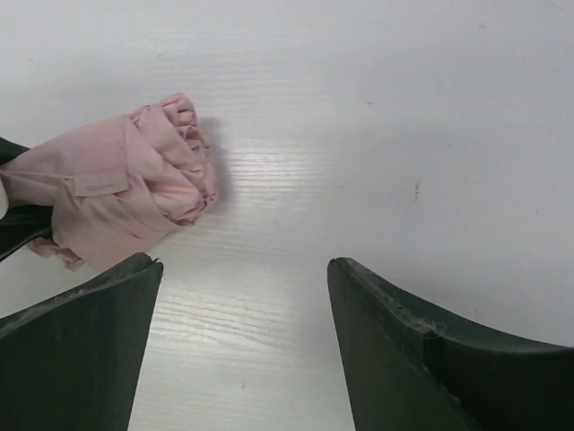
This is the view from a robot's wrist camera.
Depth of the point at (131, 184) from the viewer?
~8.2 in
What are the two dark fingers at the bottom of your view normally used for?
Gripping and holding objects
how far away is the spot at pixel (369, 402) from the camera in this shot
~4.1 in
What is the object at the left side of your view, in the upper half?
It is a bunched-up piece of pink fabric.
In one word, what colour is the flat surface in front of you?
White
